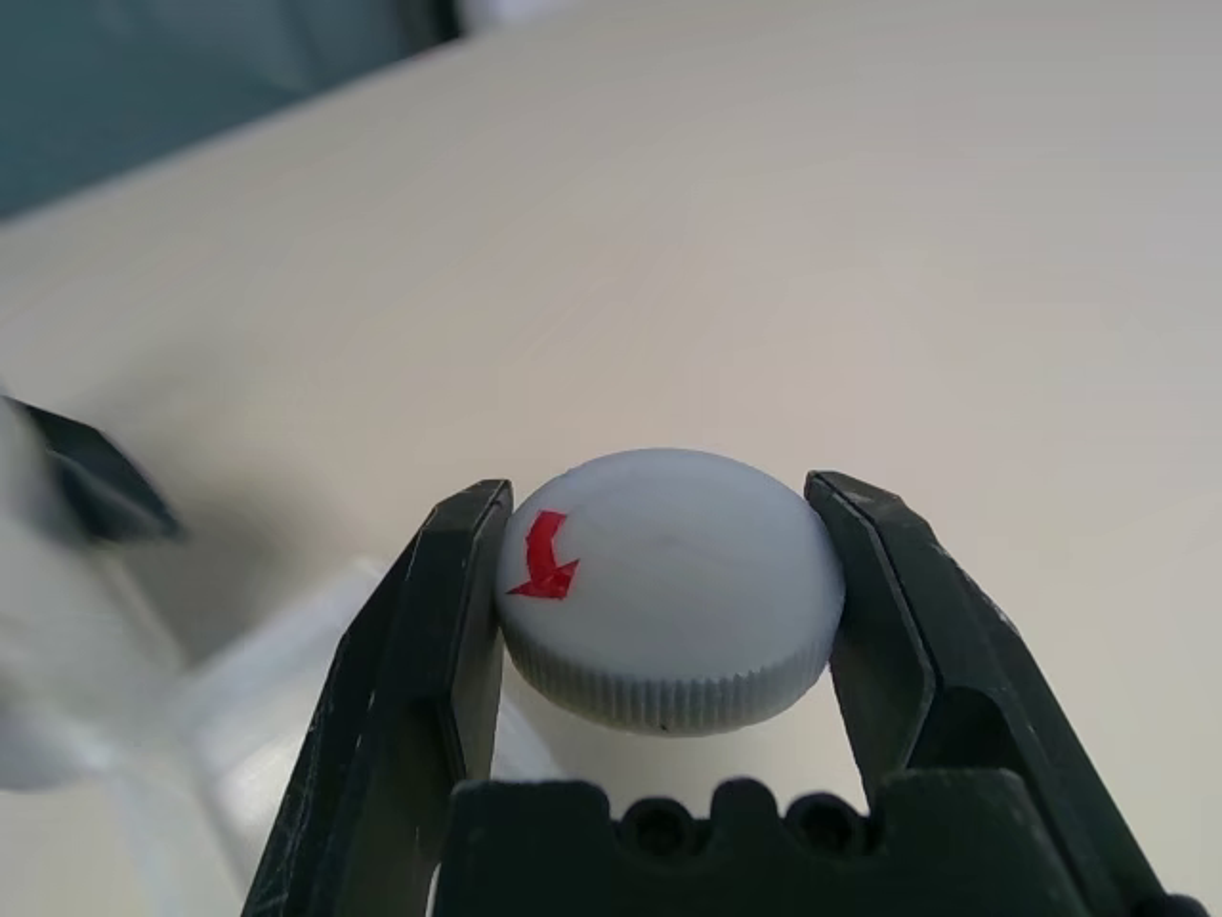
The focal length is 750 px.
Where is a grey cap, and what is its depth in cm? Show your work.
Pixel: (671, 587)
Edge pixels: (497, 593), (841, 593)
Apparent span = 841 - 497 = 344 px
Physical span ≈ 4.8 cm
Distance from the camera = focal length * physical span / apparent span = 750 * 4.8 / 344 = 10.5 cm
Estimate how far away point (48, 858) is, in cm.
24.0
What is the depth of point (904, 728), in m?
0.09
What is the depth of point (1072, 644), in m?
0.24
